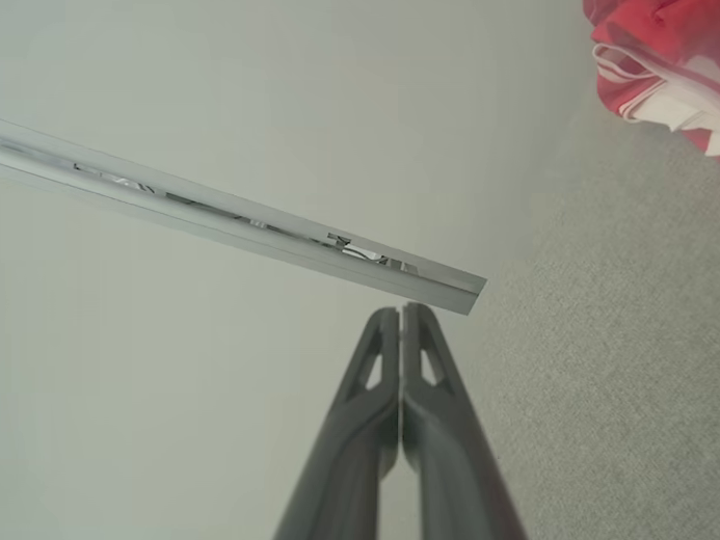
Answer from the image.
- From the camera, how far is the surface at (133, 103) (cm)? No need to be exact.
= 58
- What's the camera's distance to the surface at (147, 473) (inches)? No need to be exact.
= 36
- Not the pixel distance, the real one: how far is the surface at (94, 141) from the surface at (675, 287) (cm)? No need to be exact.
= 61
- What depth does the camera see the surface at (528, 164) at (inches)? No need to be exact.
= 24
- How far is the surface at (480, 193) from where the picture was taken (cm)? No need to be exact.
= 64
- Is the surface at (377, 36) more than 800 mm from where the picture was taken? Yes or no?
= No
